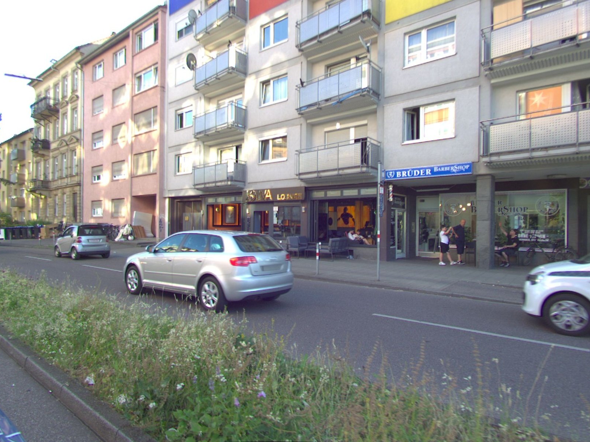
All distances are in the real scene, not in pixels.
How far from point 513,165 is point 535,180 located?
2.88m

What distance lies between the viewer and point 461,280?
10.3 metres

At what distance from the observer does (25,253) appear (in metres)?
19.7

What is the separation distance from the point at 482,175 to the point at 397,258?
4744 millimetres

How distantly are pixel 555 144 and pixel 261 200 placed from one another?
11784 millimetres

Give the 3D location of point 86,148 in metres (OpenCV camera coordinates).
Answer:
(-18.59, -6.30, 31.72)

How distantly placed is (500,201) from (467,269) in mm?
3979

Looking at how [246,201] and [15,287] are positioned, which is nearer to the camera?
[15,287]

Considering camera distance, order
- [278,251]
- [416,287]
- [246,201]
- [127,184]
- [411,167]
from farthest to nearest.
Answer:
[127,184]
[246,201]
[411,167]
[416,287]
[278,251]

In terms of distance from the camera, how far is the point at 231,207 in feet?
75.5

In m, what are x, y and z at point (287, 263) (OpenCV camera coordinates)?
(-0.13, 0.69, 6.09)

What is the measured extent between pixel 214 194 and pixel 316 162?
758 centimetres

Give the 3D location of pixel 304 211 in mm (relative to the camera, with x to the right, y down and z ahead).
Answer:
(427, -402, 17044)

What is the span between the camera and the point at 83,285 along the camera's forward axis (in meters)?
8.94

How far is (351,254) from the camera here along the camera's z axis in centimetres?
1581

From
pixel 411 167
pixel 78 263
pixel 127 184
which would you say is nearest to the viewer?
pixel 411 167

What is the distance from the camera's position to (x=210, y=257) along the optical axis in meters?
6.29

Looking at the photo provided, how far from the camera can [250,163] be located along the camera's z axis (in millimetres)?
18922

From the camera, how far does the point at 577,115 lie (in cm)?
1031

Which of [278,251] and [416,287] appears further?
[416,287]

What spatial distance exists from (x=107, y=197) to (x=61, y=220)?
953 centimetres

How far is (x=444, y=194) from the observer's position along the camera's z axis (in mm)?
15713

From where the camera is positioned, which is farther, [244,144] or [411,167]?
[244,144]
